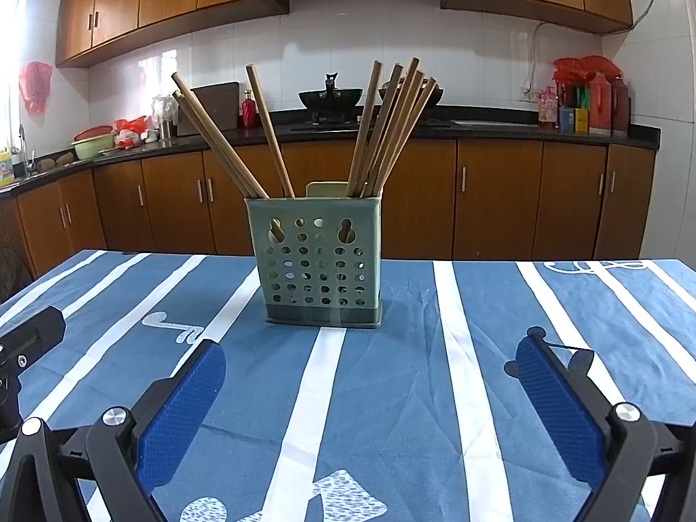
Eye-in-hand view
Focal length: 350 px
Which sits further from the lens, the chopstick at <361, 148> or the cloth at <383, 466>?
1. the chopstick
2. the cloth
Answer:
1. the chopstick
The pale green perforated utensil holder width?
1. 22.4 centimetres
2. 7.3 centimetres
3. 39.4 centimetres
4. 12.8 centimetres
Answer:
4. 12.8 centimetres
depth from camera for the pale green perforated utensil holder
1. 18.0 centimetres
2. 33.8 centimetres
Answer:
2. 33.8 centimetres
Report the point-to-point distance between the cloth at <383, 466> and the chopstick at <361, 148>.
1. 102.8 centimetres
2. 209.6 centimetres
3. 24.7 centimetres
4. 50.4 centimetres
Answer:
3. 24.7 centimetres
